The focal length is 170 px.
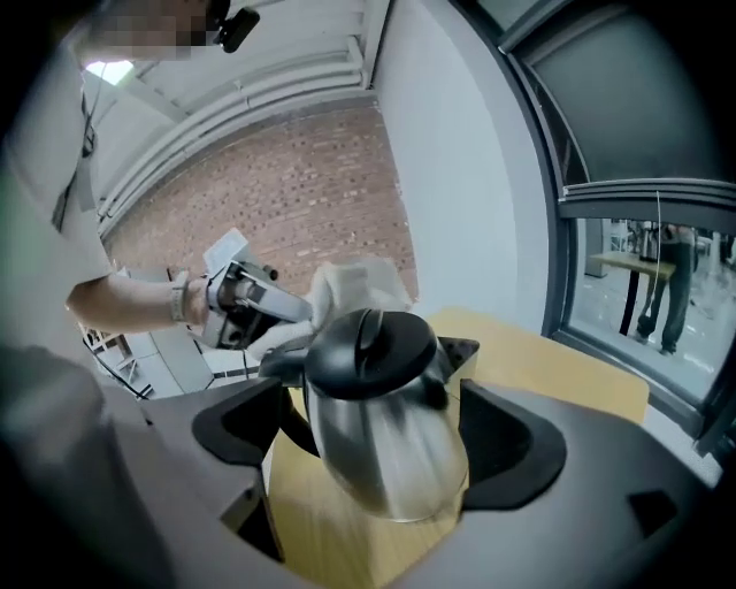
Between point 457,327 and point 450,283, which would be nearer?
point 457,327

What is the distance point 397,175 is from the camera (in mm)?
1416

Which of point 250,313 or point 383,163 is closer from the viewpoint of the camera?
point 250,313

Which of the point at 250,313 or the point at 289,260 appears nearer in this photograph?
the point at 250,313

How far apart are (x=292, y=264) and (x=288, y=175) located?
0.815 metres

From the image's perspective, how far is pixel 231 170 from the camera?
1184 mm

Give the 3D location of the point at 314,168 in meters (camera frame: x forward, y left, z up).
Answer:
(1.313, 0.484, 1.125)

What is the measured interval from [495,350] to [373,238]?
1.401 metres

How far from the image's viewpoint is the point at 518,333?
1.168ft

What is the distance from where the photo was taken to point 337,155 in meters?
1.306

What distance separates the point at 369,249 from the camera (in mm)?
1577

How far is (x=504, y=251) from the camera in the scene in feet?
1.926

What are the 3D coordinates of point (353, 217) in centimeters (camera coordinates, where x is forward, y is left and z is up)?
(148.3, 13.8, 69.1)

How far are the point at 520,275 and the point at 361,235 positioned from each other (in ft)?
4.165

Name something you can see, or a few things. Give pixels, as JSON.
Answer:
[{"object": "kettle", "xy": [389, 453]}]

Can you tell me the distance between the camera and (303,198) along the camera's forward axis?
54.13 inches

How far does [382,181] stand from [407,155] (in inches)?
13.78

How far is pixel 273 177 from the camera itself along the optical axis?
1.278 meters
